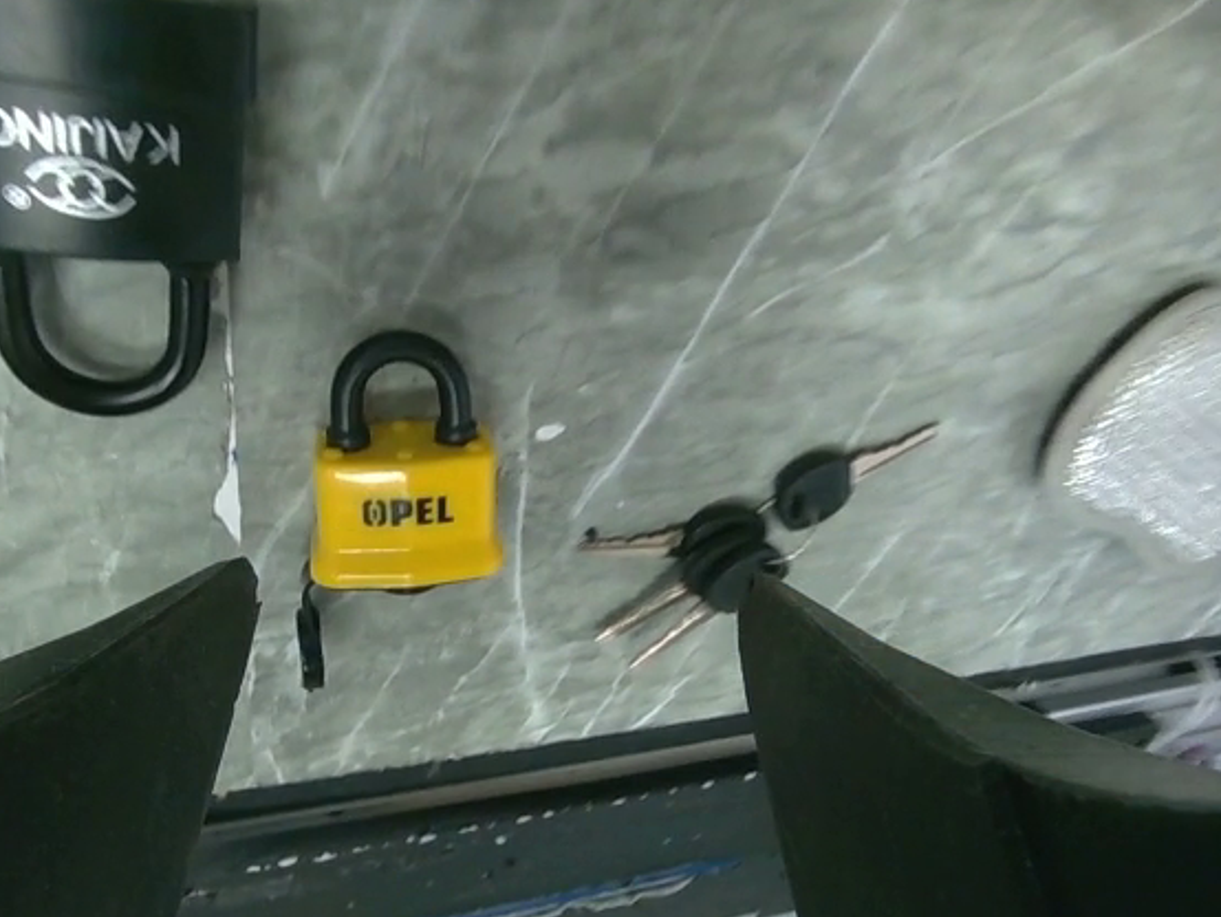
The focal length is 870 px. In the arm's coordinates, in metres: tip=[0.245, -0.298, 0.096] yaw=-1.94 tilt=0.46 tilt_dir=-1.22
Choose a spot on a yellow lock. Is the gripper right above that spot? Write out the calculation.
Yellow lock: pixel (404, 488)
Where the gripper would land: (390, 372)
Error right in the picture ≈ -0.004 m
Error up in the picture ≈ -0.019 m
Picture right, in the arm's axes = (cos(yaw), sin(yaw)) = (cos(-1.94), sin(-1.94)) = (-0.361, -0.933)
Picture up, in the arm's axes = (-sin(yaw), cos(yaw)) = (0.933, -0.361)
Move = error right × picture right + error up × picture up = -0.004 × (-0.361, -0.933) + (-0.019) × (0.933, -0.361) = (-0.016, 0.011) m
Target = tip + move = (0.245, -0.298) + (-0.016, 0.011) = (0.229, -0.287) m
Distance to move = √((-0.016)² + 0.011²) = 0.019 m
Lined up (within 0.02 m)? 0.019 < 0.02, so yes
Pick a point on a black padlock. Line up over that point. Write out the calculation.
Black padlock: pixel (80, 91)
Where the gripper would land: (390, 372)
Error right in the picture ≈ -0.053 m
Error up in the picture ≈ 0.073 m
Picture right, in the arm's axes = (cos(yaw), sin(yaw)) = (cos(-1.94), sin(-1.94)) = (-0.361, -0.933)
Picture up, in the arm's axes = (-sin(yaw), cos(yaw)) = (0.933, -0.361)
Move = error right × picture right + error up × picture up = -0.053 × (-0.361, -0.933) + 0.073 × (0.933, -0.361) = (0.087, 0.023) m
Target = tip + move = (0.245, -0.298) + (0.087, 0.023) = (0.332, -0.275) m
Distance to move = √(0.087² + 0.023²) = 0.090 m
Already lined up (within 0.02 m)? 0.090 ≥ 0.02, so no
